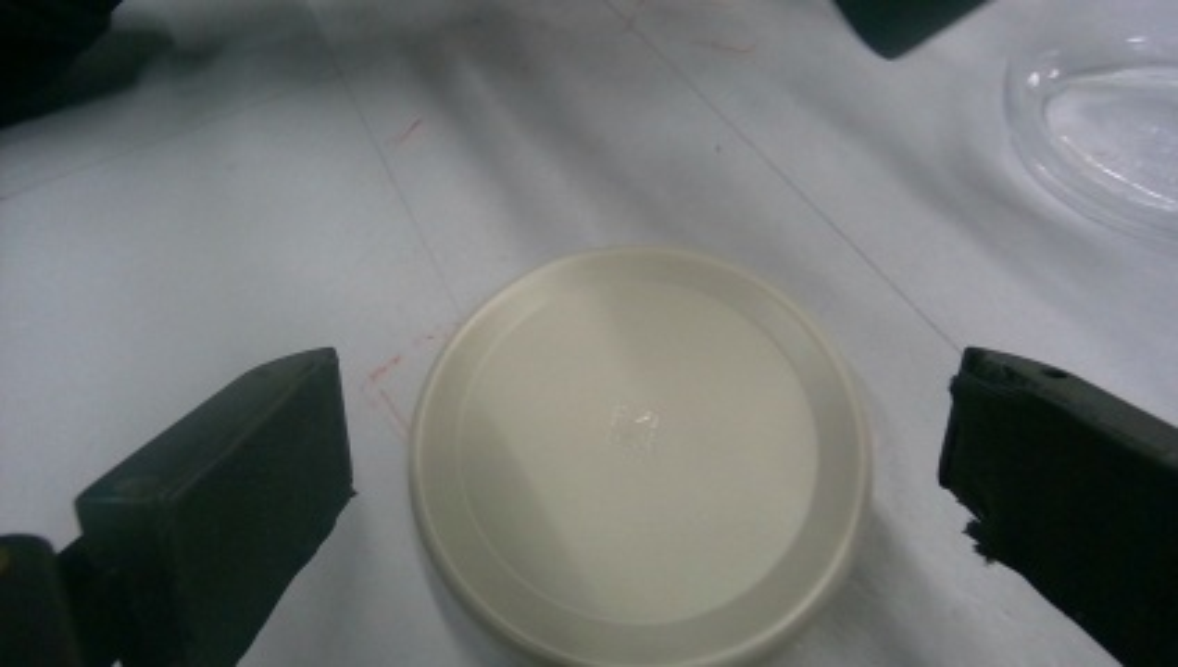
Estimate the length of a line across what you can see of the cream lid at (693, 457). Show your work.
Actual size: about 9.1 cm
Edge pixels: (412, 457), (868, 457)
Size in pixels = 868 - 412 = 456 px
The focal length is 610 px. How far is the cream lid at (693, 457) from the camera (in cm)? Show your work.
Depth = focal length * actual size / size in pixels = 610 * 9.1 / 456 = 12.2 cm
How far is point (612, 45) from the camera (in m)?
0.195
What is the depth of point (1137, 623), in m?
0.062
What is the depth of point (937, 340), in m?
0.133
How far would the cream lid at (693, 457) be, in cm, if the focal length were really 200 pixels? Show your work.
Depth = focal length * actual size / size in pixels = 200 * 9.1 / 456 = 4.0 cm
